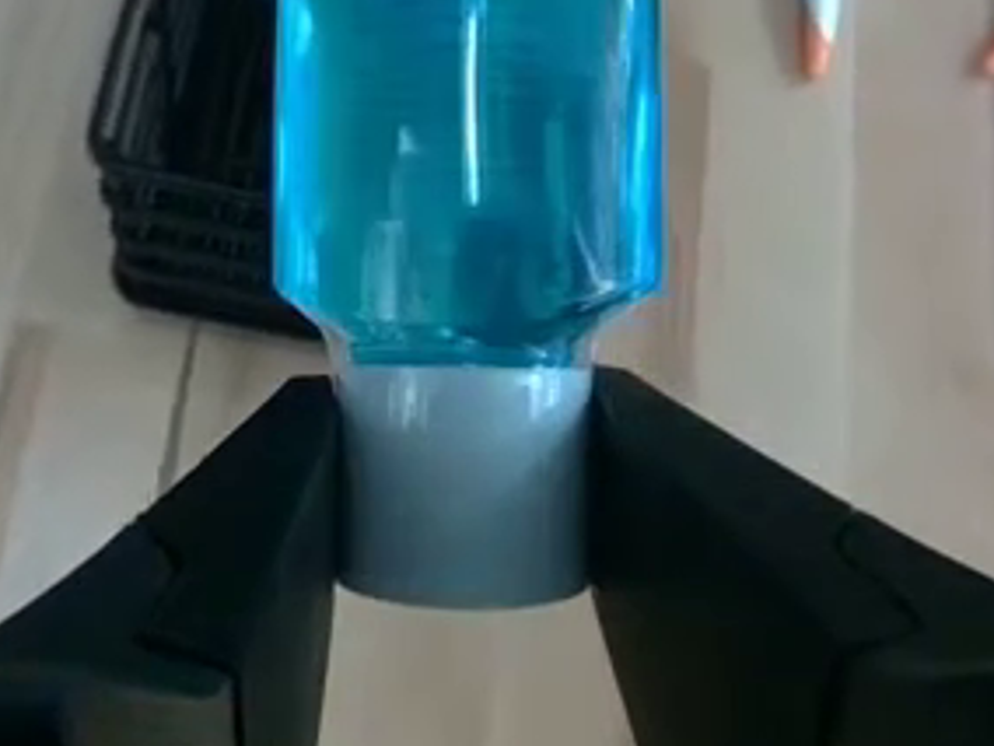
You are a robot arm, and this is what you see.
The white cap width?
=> 20 mm.
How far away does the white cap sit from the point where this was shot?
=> 93 mm.
